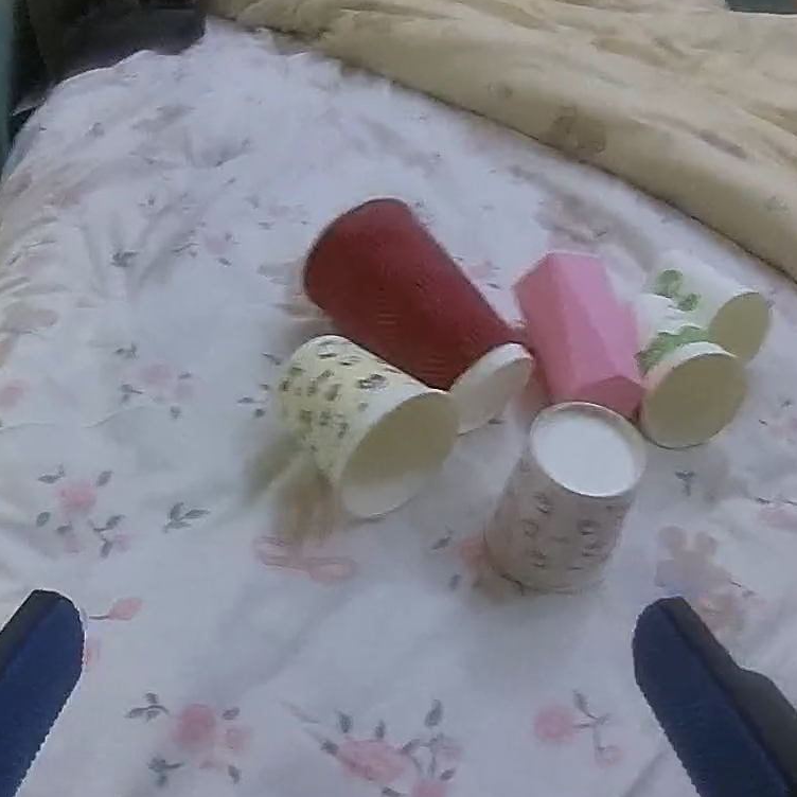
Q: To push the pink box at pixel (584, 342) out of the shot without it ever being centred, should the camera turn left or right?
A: Left
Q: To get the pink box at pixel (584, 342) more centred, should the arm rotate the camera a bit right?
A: Yes
